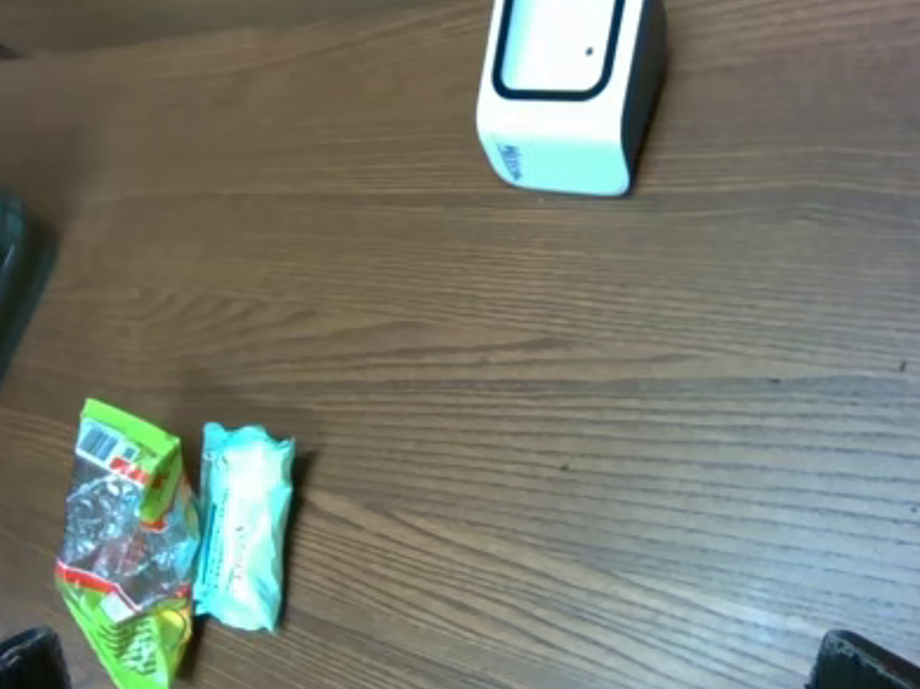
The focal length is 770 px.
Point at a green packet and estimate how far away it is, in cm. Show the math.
Position in the image: (123, 567)
Edge pixels: (116, 685), (137, 417)
Span in the image = √((137 - 116)² + (685 - 417)²) = 269 px
Actual span ≈ 17.6 cm
Distance = focal length · actual span / span in the image = 770 · 17.6 / 269 = 50.4 cm
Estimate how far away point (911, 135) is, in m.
0.39
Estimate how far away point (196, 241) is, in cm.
61.8
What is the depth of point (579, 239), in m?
0.46
